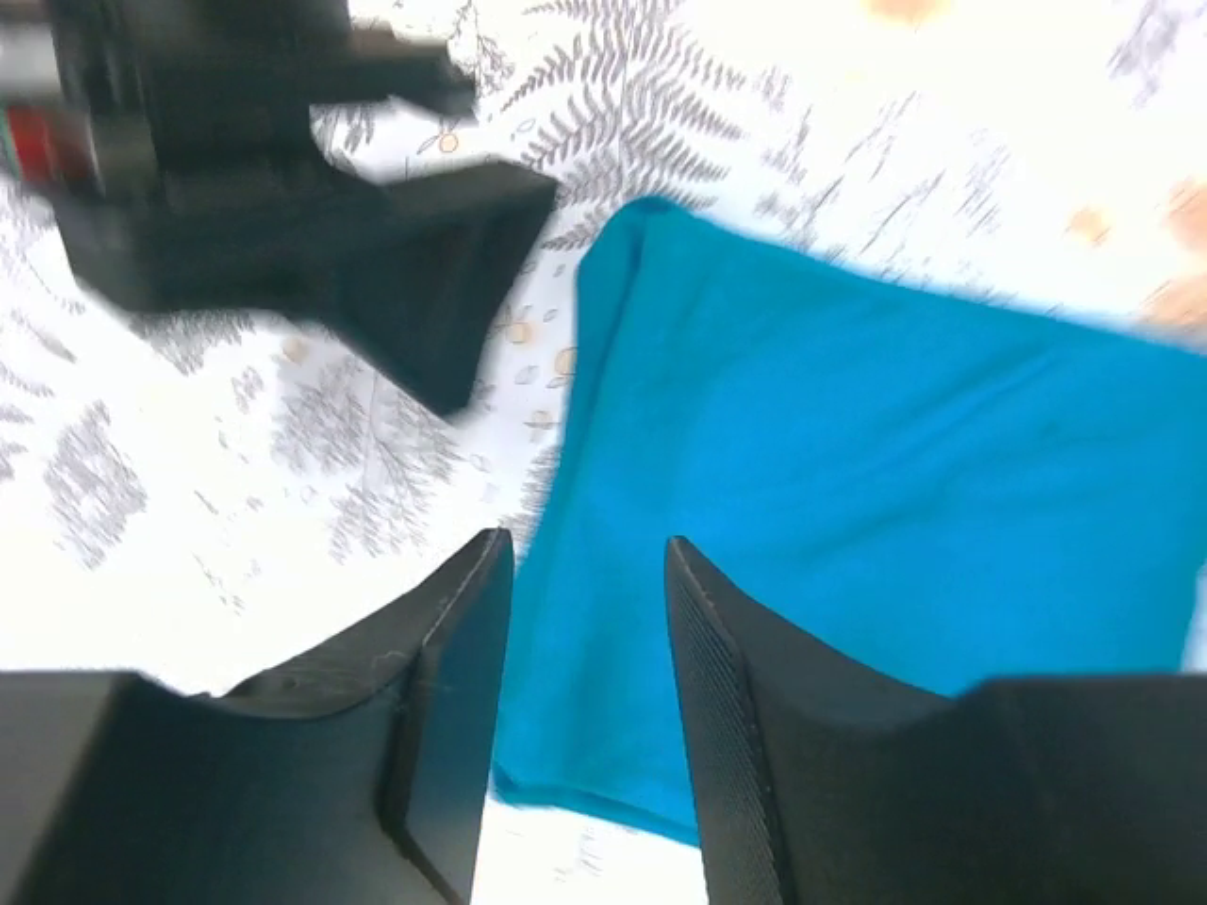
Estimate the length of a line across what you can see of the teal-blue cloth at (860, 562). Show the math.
Physical span ≈ 20.8 cm
Edges: (550, 493), (1187, 635)
Span in the image = √((1187 − 550)² + (635 − 493)²) = 653 px
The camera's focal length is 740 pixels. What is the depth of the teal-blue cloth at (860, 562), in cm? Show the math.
Distance from the camera = focal length × physical span ÷ span in the image = 740 × 20.8 ÷ 653 = 23.6 cm
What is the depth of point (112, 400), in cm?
31.8
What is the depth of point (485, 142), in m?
0.303
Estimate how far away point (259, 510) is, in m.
0.302
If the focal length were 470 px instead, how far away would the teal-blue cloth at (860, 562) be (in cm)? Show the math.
Distance from the camera = focal length × physical span ÷ span in the image = 470 × 20.8 ÷ 653 = 15.0 cm
